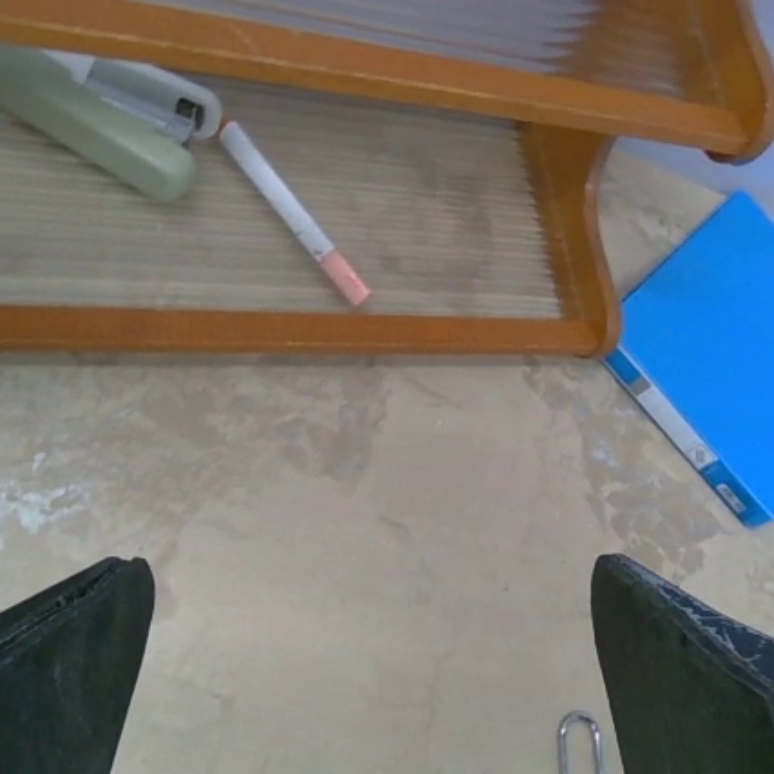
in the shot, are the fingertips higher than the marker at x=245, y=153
No.
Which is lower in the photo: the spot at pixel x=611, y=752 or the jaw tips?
The spot at pixel x=611, y=752.
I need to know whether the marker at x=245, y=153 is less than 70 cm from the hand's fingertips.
Yes.
